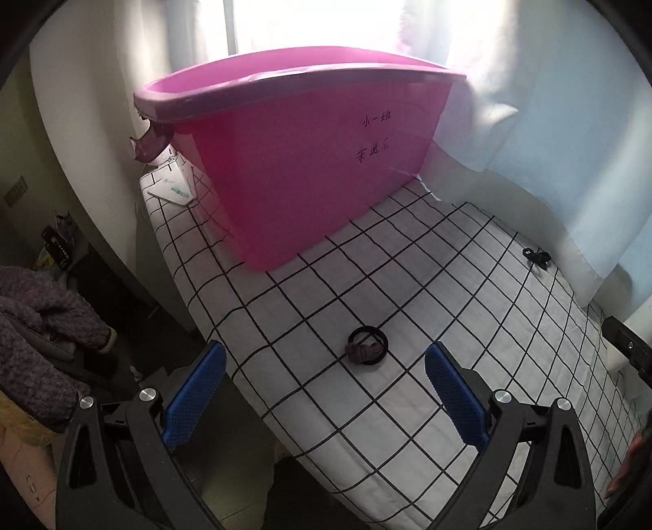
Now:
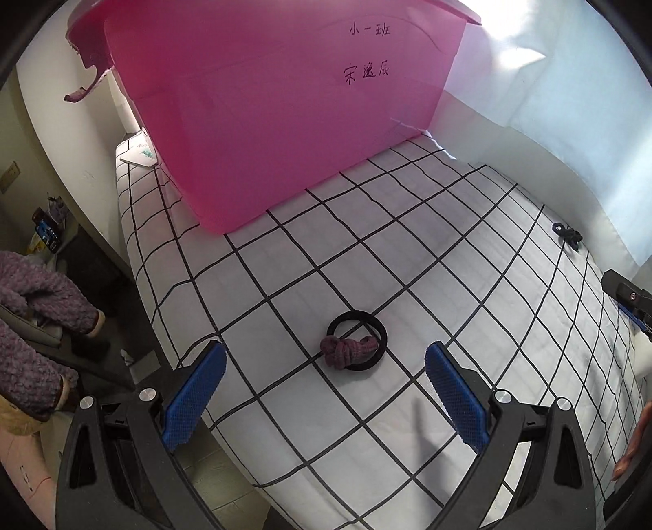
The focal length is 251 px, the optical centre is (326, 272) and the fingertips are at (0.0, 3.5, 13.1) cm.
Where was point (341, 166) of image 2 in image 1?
[351, 216]
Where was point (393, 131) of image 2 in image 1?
[391, 179]
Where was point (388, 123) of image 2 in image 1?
[387, 173]
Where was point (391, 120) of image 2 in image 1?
[389, 169]
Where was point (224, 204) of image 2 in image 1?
[270, 252]
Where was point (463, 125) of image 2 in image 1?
[448, 172]
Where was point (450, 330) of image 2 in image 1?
[432, 337]
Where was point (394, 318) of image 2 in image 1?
[393, 330]
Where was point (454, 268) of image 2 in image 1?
[435, 293]
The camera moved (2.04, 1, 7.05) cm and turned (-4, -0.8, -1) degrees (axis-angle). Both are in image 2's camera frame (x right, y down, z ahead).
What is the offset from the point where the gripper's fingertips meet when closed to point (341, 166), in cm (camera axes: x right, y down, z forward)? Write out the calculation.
In image 1: (351, 216)
Lens distortion: too large to triangulate
Estimated depth: about 20.7 cm
Right of the camera: about 1.3 cm
Down from the camera: about -9.3 cm
From the fingertips = (right, down, depth) - fingertips = (1.3, -9.3, 20.7) - (0.0, 3.5, 13.1) = (1.3, -12.8, 7.6) cm
If I closed now, would that point be between the fingertips? no
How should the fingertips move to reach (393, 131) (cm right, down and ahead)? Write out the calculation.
In image 1: (391, 179)
Lens distortion: too large to triangulate
Estimated depth: about 21.7 cm
Right of the camera: about 6.8 cm
Down from the camera: about -14.1 cm
From the fingertips = (right, down, depth) - fingertips = (6.8, -14.1, 21.7) - (0.0, 3.5, 13.1) = (6.8, -17.6, 8.6) cm
If I closed now, would that point be between the fingertips? no
